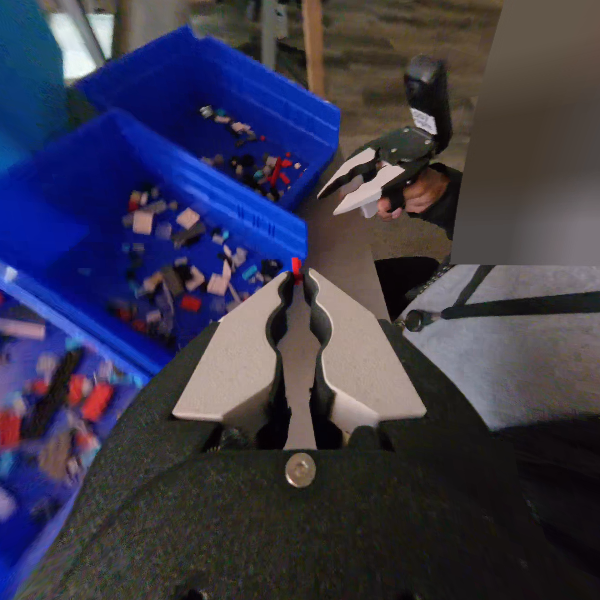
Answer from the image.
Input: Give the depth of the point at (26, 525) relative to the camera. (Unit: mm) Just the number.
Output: 236
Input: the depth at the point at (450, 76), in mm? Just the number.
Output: 2221
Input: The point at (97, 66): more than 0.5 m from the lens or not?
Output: Yes.
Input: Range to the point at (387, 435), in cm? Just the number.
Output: 6.0
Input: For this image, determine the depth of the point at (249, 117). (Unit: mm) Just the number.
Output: 455
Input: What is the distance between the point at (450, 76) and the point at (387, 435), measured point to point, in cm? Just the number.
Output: 322.1
